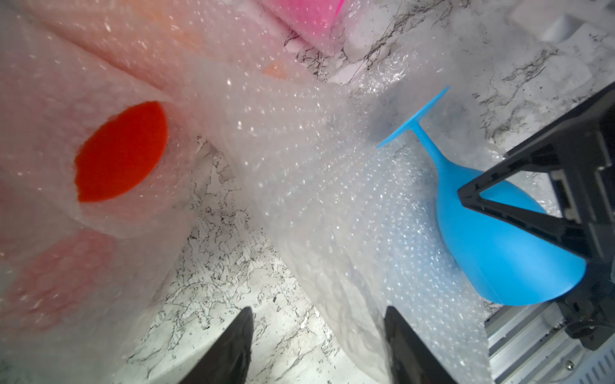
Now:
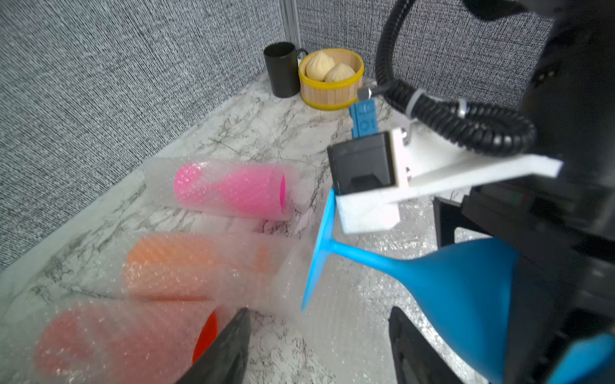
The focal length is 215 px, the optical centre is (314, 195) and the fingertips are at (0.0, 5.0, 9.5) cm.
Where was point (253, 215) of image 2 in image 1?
[281, 9]
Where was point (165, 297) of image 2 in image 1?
[79, 44]
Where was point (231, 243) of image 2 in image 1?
[227, 25]
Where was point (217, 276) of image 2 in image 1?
[184, 63]
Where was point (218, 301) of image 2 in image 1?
[168, 95]
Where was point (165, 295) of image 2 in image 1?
[79, 40]
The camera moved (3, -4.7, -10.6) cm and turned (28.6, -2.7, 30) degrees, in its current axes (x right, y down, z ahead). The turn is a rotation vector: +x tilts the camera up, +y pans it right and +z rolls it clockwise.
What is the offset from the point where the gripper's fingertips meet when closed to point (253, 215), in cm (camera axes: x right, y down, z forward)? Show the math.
Match in image 1: (281, 9)
Lens distortion: small, but non-square pixels can throw off triangulation
Estimated depth ≈ 34.6 cm
Right of the camera ≈ -9.8 cm
Down from the camera ≈ 3.0 cm
Offset = (right, down, depth) - fingertips = (-9.8, 3.0, 34.6) - (0.0, 5.0, 9.5) = (-9.8, -2.0, 25.1) cm
Between the fingers? no
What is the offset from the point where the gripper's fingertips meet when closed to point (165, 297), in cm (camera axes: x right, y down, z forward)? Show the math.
Match in image 1: (79, 44)
Lens distortion: small
Corrected for the turn = (79, 44) rotated by (-28.6, 2.7, -30) degrees = (101, 282)
Disparity in x = 101 - 165 = -64 px
Pixels from centre = 101 - 314 = -213 px
Depth = (focal length × move right - pixels from centre × move ahead) / disparity = (215 × 3 - (-213) × (-10.6)) / (-64) = (645 - 2257.8) / (-64) = -1612.8 / (-64) = 25.2 cm
Right of the camera ≈ -17.5 cm
Down from the camera ≈ 11.2 cm
Offset = (right, down, depth) - fingertips = (-17.5, 11.2, 25.2) - (0.0, 5.0, 9.5) = (-17.5, 6.2, 15.7) cm
Between the fingers? no
